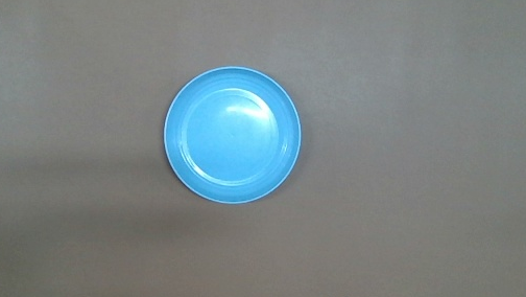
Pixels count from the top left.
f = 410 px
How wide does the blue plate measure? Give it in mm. Approx. 200 millimeters.
